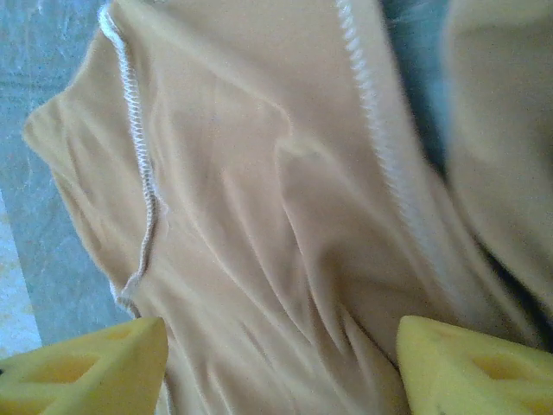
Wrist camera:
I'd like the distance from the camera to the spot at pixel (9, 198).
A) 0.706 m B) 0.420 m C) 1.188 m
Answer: B)
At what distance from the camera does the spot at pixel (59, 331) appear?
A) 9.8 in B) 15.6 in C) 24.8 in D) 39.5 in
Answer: B)
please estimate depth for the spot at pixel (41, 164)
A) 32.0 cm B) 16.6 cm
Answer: A)
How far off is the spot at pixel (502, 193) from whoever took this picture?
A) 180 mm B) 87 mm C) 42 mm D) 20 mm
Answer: B)
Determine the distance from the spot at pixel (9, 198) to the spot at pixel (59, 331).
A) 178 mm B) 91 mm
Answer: A)
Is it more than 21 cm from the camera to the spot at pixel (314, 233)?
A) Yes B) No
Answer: B)
